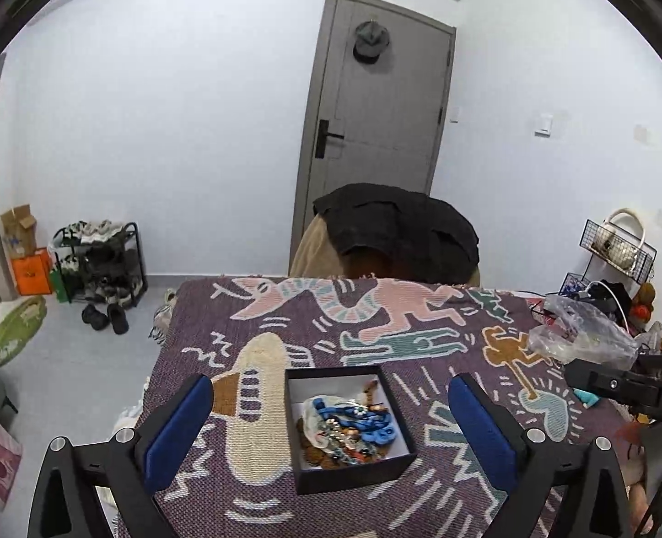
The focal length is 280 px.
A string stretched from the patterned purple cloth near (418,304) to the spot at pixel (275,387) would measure 33.1 cm.
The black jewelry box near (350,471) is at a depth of 18.1 cm.
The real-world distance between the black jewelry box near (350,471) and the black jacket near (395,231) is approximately 62.3 cm.
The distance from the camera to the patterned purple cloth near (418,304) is 52.9 cm.
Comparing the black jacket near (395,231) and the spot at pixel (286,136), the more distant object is the spot at pixel (286,136).
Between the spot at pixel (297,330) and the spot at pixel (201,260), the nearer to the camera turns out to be the spot at pixel (297,330).
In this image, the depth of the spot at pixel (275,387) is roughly 31.1 cm.
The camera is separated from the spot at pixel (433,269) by 71.2 cm.
